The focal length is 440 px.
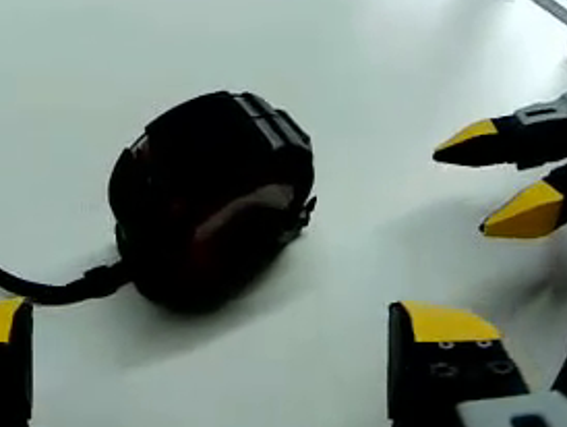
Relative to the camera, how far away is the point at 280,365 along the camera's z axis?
0.633ft

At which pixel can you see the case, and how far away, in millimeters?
[210, 195], 152 millimeters

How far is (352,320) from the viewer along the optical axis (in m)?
0.221

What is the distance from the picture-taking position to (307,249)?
243 mm

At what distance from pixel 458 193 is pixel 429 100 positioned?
138 millimetres

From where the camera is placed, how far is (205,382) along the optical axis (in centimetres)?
17.6

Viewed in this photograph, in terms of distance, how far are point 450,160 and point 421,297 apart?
0.090m

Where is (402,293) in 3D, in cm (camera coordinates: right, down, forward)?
(6.8, 4.8, 24.3)

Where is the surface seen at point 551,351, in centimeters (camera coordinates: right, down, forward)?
(17.9, 10.2, 24.6)

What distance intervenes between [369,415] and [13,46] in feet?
1.087

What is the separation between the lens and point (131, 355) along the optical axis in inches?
6.76

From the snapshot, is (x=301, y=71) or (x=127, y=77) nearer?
(x=127, y=77)

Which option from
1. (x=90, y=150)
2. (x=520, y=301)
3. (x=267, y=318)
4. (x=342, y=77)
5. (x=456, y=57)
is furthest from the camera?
(x=456, y=57)

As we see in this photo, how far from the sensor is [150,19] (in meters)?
0.350

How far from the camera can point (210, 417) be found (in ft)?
0.546

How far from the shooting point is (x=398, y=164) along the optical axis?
0.325 m

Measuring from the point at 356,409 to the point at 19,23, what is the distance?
1.170 feet

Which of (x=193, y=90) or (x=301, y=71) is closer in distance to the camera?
(x=193, y=90)
